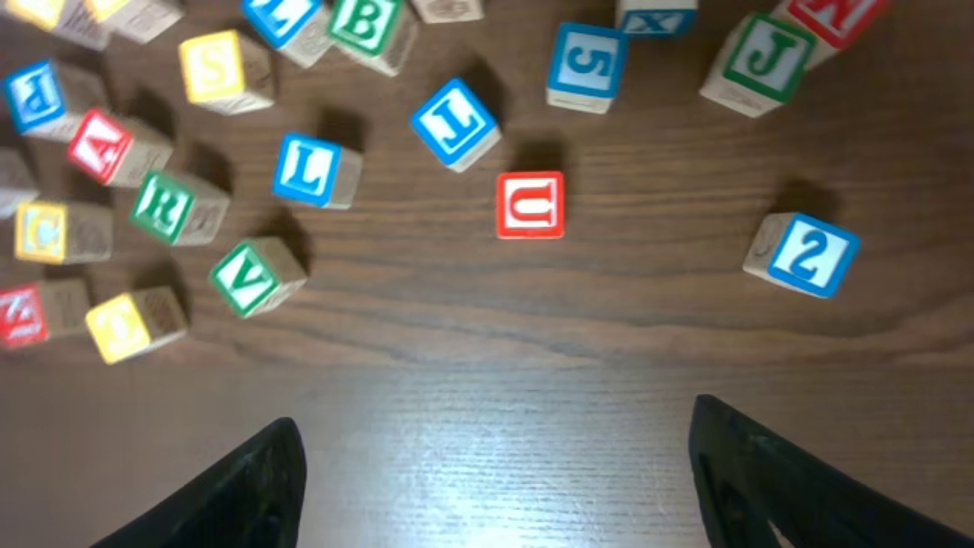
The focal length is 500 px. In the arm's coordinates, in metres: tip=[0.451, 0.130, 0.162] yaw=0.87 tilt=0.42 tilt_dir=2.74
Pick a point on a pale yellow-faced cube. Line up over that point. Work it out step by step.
Pale yellow-faced cube: at (229, 78)
Going straight down, the gripper lands at: (525, 328)
Gap right in the image: about -0.143 m
Gap up in the image: about 0.125 m
Image right, in the arm's axes = (cos(yaw), sin(yaw)) = (cos(0.87), sin(0.87)) = (0.645, 0.764)
Image up, in the arm's axes = (-sin(yaw), cos(yaw)) = (-0.764, 0.645)
Move = gap right * image right + gap up * image up = -0.143 * (0.645, 0.764) + 0.125 * (-0.764, 0.645) = (-0.188, -0.029) m
New position = tip + move = (0.451, 0.130) + (-0.188, -0.029) = (0.263, 0.101) m
Length of the move = sqrt((-0.188)^2 + (-0.029)^2) = 0.190 m
Lined up before moving (within 0.02 m)? 0.190 >= 0.02, so no
